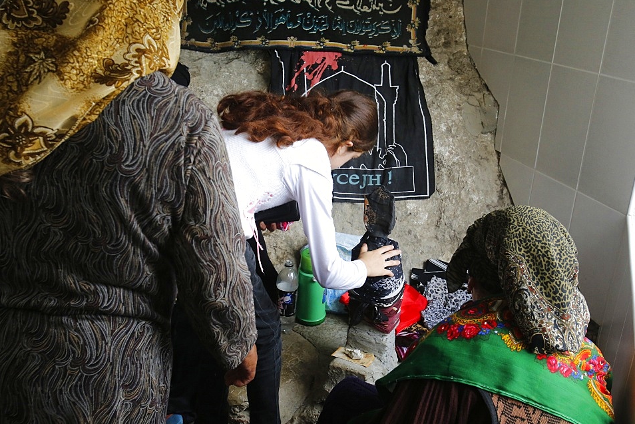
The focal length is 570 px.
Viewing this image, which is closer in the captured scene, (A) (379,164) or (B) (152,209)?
(B) (152,209)

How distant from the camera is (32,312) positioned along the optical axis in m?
1.03

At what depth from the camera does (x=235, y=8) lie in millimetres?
2963

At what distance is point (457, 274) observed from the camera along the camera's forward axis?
5.26 feet

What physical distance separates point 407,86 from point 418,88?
0.19 ft

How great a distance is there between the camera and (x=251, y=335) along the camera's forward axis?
1.17m

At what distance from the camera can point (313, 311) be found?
292cm

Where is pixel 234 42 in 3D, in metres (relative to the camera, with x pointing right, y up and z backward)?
(-0.43, 0.88, -2.98)

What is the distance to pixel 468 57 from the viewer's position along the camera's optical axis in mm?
3107

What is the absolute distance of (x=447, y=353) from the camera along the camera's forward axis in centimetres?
123

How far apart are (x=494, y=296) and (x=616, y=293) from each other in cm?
82

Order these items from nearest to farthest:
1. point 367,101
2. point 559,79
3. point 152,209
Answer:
point 152,209 → point 367,101 → point 559,79

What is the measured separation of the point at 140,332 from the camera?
1.10m

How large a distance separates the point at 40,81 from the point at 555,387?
1098 millimetres

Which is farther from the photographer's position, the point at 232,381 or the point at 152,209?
the point at 232,381

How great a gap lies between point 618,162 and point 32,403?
196 cm

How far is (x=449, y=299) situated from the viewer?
9.46ft

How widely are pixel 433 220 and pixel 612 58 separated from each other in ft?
4.35

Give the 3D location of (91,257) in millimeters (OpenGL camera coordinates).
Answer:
(-394, -80, -997)

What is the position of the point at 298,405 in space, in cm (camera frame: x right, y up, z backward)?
(-8, -80, -237)

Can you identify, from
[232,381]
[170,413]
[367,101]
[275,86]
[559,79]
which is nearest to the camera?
[232,381]

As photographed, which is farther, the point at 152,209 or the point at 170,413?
the point at 170,413

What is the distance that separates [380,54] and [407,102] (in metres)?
0.29
